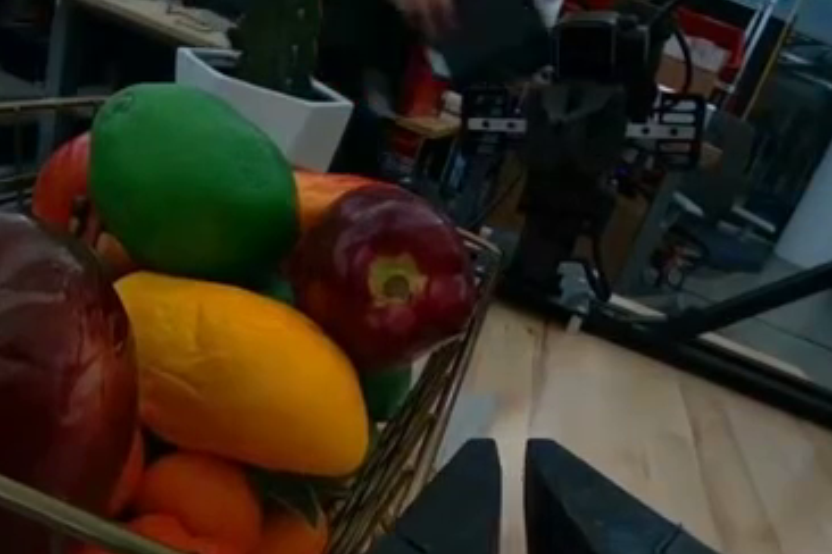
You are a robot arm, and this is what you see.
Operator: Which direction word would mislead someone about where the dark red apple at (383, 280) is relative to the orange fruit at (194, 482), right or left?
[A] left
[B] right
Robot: [A] left
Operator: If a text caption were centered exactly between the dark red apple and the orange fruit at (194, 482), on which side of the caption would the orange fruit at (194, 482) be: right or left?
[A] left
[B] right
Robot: [A] left
